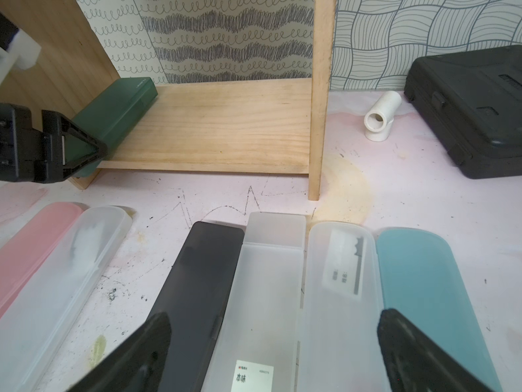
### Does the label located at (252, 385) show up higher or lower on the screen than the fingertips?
Lower.

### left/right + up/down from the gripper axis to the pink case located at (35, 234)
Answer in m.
Left 0.330 m, down 0.095 m.

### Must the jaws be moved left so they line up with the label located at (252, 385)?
Yep.

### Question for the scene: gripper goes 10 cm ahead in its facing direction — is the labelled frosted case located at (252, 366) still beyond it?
Nope.

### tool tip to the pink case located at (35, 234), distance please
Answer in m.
About 0.391 m.

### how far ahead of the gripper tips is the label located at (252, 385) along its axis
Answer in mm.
About 34 mm.

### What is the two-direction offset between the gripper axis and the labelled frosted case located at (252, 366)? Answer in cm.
Left 1.8 cm, down 11.5 cm.

